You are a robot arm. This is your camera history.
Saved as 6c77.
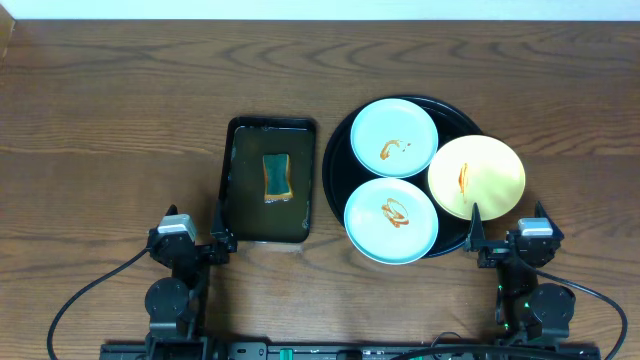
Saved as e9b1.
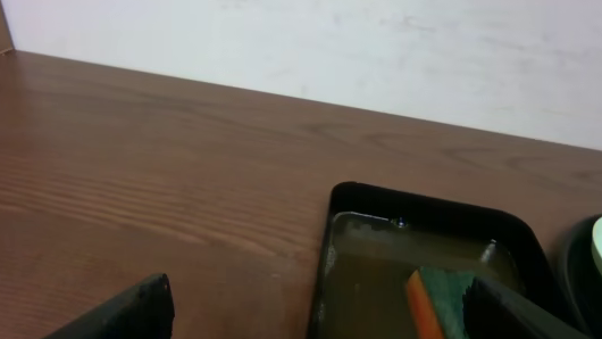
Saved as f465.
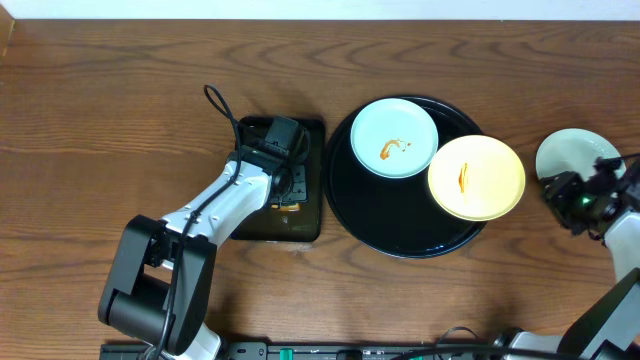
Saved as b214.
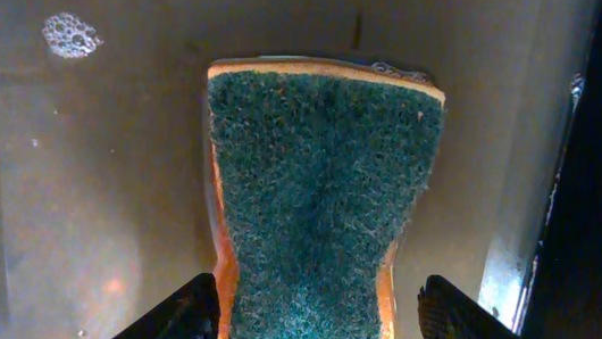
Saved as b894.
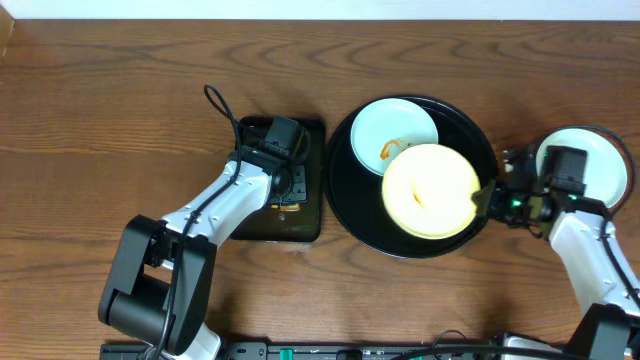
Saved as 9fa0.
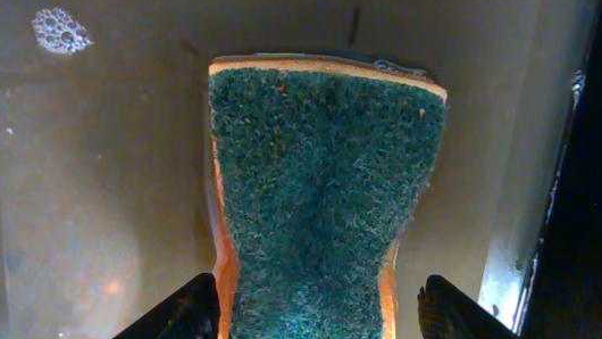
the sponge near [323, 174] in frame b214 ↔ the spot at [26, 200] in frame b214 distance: 8.4 centimetres
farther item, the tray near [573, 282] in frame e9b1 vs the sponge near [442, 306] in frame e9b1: The tray
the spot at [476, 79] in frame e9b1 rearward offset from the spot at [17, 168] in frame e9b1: 16.8 centimetres
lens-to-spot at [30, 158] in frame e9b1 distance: 39.2 centimetres
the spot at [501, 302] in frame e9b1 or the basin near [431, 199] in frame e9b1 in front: The spot at [501, 302] in frame e9b1
